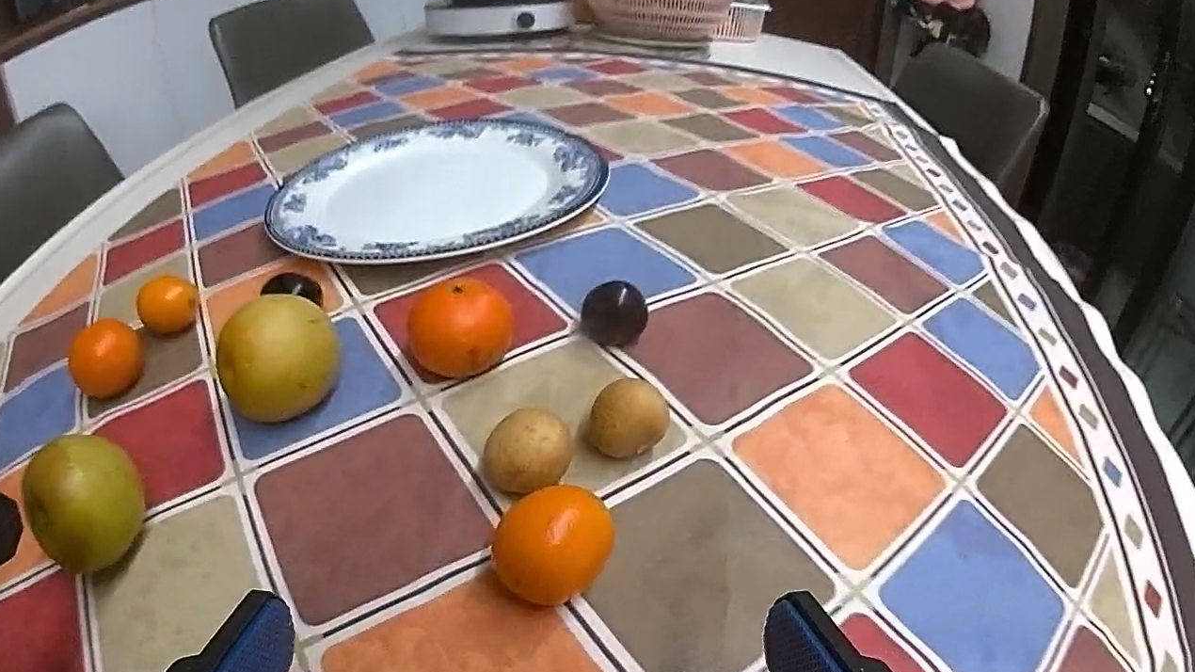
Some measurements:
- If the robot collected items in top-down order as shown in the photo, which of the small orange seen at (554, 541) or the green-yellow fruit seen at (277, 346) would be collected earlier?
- The green-yellow fruit.
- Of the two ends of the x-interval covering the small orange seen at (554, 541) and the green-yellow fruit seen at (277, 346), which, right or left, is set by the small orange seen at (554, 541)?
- Right.
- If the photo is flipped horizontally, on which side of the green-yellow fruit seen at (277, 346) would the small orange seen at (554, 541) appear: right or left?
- Left.
